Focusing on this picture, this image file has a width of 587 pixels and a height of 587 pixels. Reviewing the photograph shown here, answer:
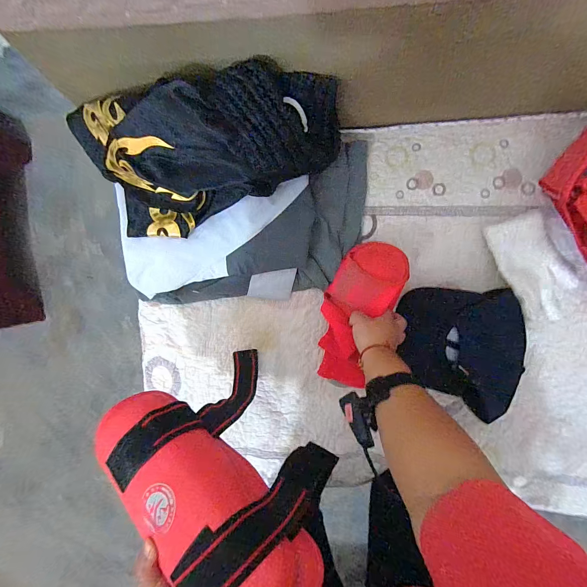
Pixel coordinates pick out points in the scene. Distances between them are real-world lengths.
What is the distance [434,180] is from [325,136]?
0.219 metres

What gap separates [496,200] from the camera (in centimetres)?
54.4

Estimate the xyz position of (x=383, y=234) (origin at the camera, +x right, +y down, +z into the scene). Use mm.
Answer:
(167, -109, 574)

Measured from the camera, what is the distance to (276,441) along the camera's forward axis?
2.077 ft

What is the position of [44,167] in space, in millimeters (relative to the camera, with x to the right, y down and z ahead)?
(-938, -475, 1170)

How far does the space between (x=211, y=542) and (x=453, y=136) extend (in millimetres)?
691

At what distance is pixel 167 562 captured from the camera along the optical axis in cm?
33.1

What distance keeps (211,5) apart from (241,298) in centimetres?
43.0

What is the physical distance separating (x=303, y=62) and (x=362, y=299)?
14.18 inches

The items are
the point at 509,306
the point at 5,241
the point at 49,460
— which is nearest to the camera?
the point at 509,306

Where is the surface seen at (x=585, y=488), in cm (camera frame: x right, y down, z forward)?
(54.6, 36.4, 57.9)

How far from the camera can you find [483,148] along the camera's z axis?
1.809 feet

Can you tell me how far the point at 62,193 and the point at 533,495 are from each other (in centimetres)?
165.4

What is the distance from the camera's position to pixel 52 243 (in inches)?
46.92

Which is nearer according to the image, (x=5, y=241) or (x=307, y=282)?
(x=307, y=282)

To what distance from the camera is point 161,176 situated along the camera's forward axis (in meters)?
0.431

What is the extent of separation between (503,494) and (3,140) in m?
1.617

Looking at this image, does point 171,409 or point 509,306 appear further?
point 509,306

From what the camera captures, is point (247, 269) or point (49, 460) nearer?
point (247, 269)

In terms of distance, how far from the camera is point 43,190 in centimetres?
118.0

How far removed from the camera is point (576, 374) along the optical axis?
0.563 meters

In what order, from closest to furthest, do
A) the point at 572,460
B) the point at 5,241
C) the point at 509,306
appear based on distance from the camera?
the point at 509,306 < the point at 572,460 < the point at 5,241

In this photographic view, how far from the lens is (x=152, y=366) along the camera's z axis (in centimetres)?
66.5
